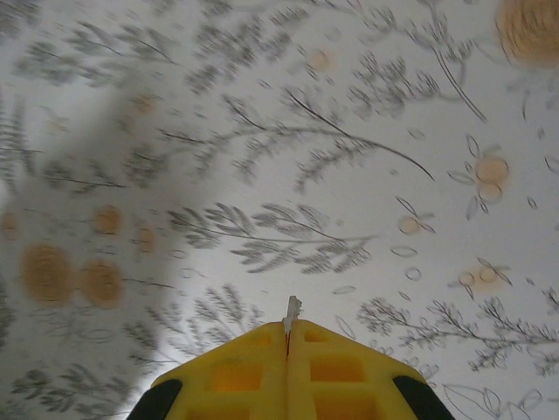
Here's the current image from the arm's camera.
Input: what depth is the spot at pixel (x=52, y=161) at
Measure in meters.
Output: 0.20 meters
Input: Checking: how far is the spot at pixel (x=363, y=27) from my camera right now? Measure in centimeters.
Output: 16 centimeters
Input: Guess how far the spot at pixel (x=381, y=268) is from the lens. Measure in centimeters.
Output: 16 centimeters
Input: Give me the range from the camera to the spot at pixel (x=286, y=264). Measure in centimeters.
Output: 17 centimeters
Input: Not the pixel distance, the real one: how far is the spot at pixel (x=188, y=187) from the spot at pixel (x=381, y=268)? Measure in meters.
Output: 0.11 meters
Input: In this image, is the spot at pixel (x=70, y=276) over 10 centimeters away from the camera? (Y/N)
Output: Y
